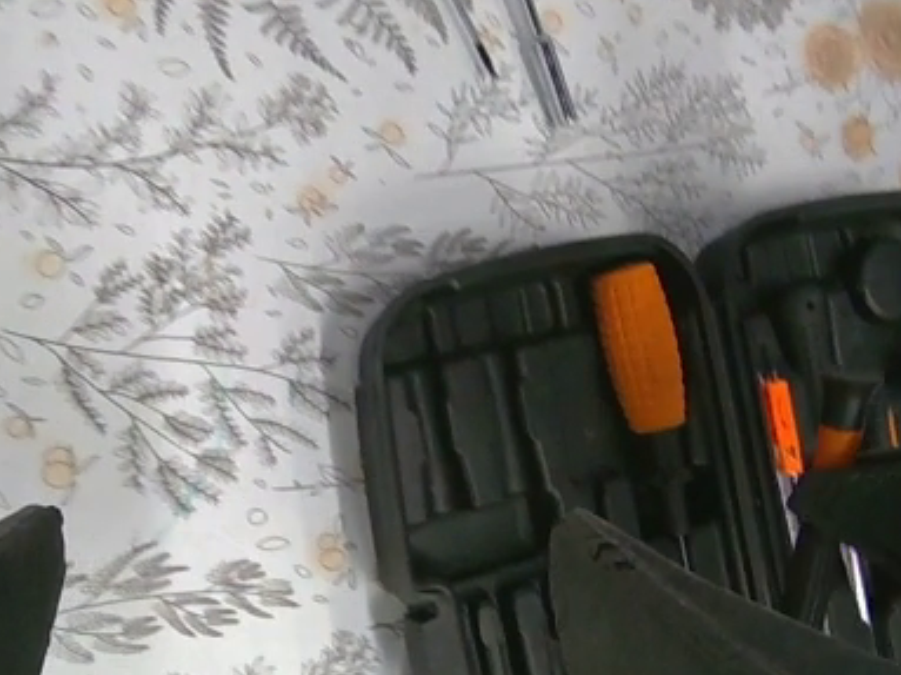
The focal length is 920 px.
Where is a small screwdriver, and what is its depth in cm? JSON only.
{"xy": [636, 325], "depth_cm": 33.6}
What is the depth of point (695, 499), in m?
0.35
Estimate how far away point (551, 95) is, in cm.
36.2
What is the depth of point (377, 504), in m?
0.31
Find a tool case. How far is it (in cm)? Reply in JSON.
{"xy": [495, 431], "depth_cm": 32.3}
